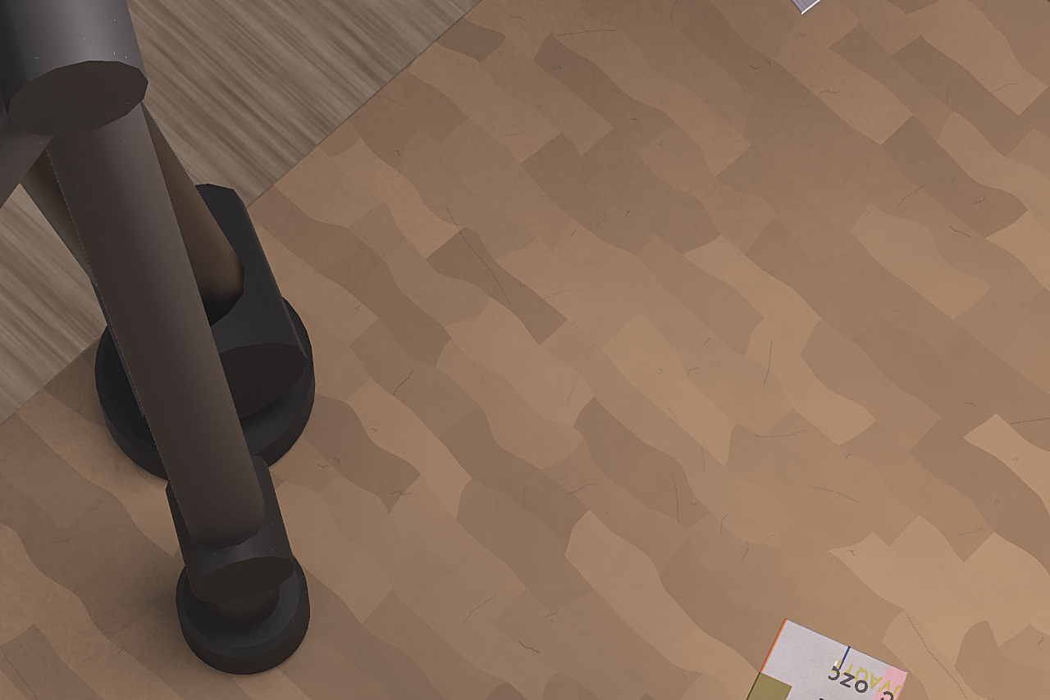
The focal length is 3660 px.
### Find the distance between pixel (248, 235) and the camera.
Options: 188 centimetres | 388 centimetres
188 centimetres

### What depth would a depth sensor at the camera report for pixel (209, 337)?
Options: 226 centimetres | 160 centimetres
160 centimetres

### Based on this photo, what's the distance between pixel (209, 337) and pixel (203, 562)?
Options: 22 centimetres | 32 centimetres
22 centimetres

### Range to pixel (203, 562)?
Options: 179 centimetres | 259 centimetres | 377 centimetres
179 centimetres

